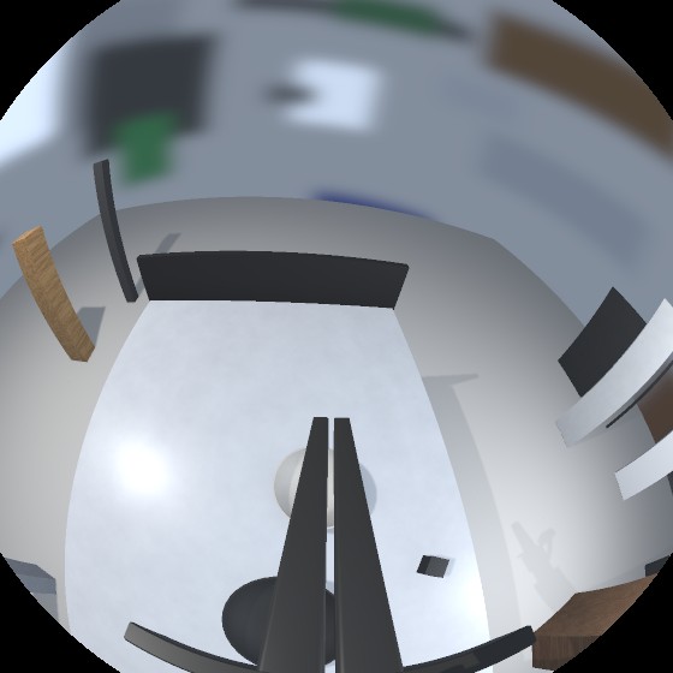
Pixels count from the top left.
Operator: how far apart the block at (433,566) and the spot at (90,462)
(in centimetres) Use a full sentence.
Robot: Between the block at (433,566) and the spot at (90,462), the distance is 64.4 cm.
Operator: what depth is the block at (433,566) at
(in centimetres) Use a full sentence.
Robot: The block at (433,566) sits 24.9 cm from the camera.
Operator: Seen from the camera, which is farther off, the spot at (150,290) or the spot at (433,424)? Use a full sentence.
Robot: Depth comparison of the spot at (150,290) and the spot at (433,424): the farther is the spot at (150,290).
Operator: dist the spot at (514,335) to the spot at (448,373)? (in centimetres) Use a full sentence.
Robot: The vector from the spot at (514,335) to the spot at (448,373) has a length of 110.7 cm.
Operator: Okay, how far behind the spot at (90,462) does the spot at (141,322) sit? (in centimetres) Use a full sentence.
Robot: Relative to the camera, the spot at (141,322) is deeper than the spot at (90,462) by 27.9 cm.
